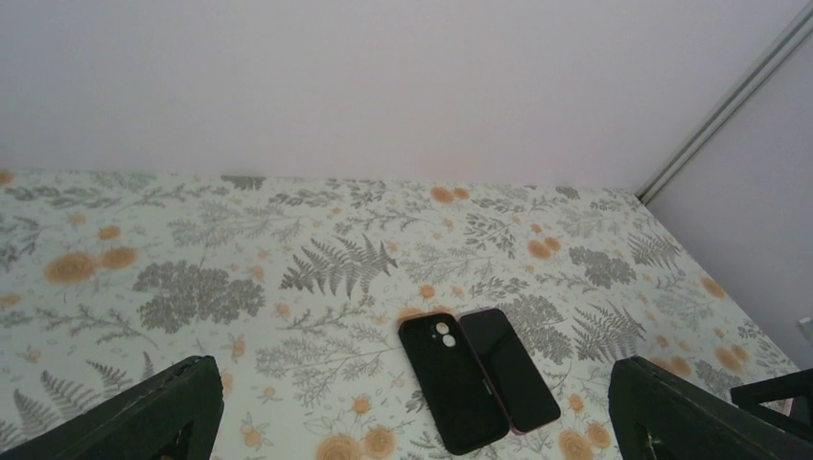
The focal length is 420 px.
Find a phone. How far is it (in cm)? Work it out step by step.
Pixel: (521, 387)
Edges: (481, 310), (540, 426)
Span in pixels = √((540 − 481)² + (426 − 310)²) = 130 px
Physical span ≈ 14.5 cm
Distance from the camera = focal length × physical span ÷ span in pixels = 420 × 14.5 ÷ 130 = 46.8 cm
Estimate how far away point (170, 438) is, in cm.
7.9
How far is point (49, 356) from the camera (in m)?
0.355
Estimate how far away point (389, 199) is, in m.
0.644
